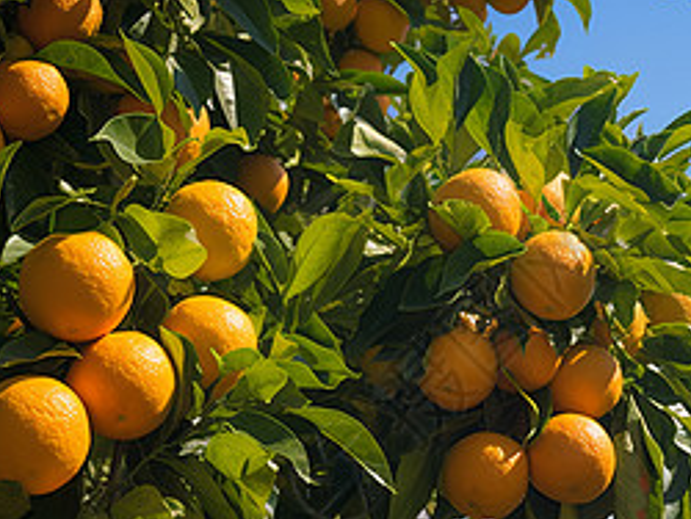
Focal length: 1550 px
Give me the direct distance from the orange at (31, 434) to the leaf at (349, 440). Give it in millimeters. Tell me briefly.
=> Best guess: 206mm.
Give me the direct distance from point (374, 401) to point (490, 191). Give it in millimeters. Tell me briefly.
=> Best guess: 211mm.
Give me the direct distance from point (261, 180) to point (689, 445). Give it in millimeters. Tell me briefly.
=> Best guess: 423mm.
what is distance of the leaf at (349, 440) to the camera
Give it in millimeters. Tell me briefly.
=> Roughly 1017mm.
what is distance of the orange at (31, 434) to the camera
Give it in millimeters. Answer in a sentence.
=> The orange at (31, 434) sits about 922mm away.
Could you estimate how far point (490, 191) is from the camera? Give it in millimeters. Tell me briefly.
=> Estimated at 1099mm.
